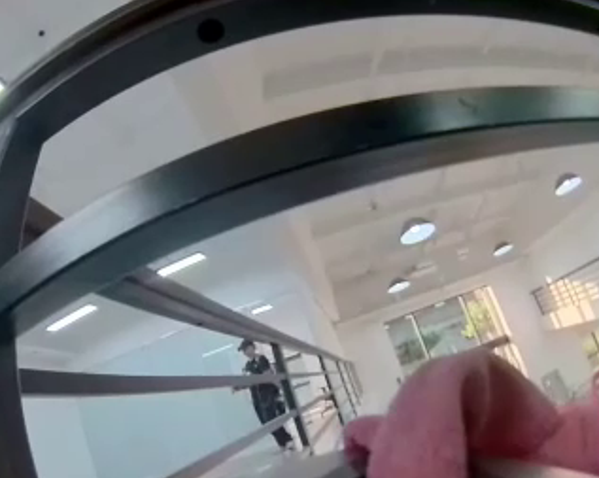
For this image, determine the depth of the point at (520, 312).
5.45 meters
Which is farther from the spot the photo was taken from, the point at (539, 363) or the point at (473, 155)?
the point at (539, 363)
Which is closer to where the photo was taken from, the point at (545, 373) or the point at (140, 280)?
the point at (140, 280)
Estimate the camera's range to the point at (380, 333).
6.66 meters
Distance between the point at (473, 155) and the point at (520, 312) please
7.70 meters
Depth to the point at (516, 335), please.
5.27 meters
